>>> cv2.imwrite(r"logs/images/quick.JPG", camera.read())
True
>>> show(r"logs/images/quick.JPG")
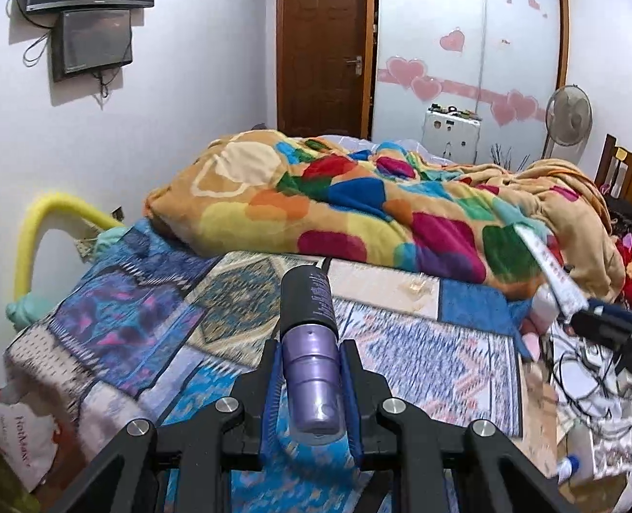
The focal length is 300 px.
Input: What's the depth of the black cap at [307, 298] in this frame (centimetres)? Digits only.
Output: 12.2
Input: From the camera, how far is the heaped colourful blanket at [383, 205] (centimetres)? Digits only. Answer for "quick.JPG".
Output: 61.4
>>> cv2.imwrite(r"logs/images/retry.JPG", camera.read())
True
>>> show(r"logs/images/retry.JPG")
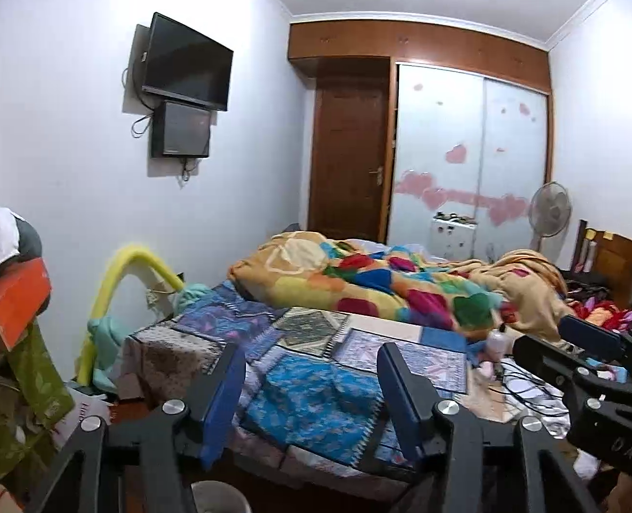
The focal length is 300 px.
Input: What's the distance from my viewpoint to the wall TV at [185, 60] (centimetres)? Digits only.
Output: 117.0
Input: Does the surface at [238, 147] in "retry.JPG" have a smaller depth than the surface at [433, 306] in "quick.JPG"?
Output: No
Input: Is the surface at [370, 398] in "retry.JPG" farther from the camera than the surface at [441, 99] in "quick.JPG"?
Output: No
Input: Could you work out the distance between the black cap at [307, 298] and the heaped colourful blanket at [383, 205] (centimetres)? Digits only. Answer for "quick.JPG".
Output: 52.8
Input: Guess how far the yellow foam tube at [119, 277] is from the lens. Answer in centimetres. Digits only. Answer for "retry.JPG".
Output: 112.4
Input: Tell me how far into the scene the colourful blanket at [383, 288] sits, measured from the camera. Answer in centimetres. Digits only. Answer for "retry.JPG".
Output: 99.6
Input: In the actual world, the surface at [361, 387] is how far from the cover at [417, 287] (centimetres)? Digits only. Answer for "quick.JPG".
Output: 41.9
